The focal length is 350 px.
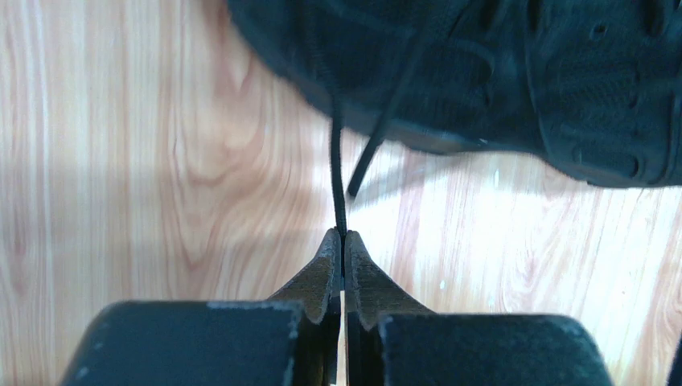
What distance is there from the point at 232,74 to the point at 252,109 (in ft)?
0.056

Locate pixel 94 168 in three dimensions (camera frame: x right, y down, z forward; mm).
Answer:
(-106, -12, 144)

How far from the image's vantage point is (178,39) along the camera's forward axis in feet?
0.470

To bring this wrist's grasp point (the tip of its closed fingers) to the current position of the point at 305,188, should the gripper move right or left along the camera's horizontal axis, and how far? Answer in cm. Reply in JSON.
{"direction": "left", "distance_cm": 1.9}

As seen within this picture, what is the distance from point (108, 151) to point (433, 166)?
0.154 m

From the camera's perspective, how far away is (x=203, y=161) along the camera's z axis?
6.13 inches

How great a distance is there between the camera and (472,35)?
0.108 meters

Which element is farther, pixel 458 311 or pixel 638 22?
pixel 458 311

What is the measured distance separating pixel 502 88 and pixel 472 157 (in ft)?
0.257

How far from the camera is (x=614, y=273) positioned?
24.9 centimetres

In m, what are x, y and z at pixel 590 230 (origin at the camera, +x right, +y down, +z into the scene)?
(0.165, 0.023, 0.233)

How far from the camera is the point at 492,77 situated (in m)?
0.117

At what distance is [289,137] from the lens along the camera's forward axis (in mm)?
164

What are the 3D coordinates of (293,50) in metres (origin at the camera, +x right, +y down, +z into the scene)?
(-0.018, -0.050, 0.119)

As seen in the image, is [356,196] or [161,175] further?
[356,196]

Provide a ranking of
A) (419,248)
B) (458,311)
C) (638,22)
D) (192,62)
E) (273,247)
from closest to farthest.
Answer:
(638,22)
(192,62)
(273,247)
(419,248)
(458,311)

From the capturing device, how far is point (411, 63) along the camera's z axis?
0.115 m

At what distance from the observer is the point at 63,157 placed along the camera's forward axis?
0.140 meters

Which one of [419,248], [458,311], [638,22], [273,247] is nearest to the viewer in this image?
[638,22]

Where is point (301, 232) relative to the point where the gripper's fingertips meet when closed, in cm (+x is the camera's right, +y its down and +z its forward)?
(-2.1, 0.1, 2.7)

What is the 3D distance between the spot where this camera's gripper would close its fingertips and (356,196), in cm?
3.6

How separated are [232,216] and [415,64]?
0.106 meters

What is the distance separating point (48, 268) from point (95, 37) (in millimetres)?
99

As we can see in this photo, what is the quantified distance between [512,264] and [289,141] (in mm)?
159

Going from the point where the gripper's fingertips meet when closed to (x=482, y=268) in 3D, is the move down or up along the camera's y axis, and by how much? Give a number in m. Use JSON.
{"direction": "down", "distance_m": 0.027}

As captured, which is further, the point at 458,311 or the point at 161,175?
the point at 458,311

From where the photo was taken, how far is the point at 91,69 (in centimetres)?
13.7
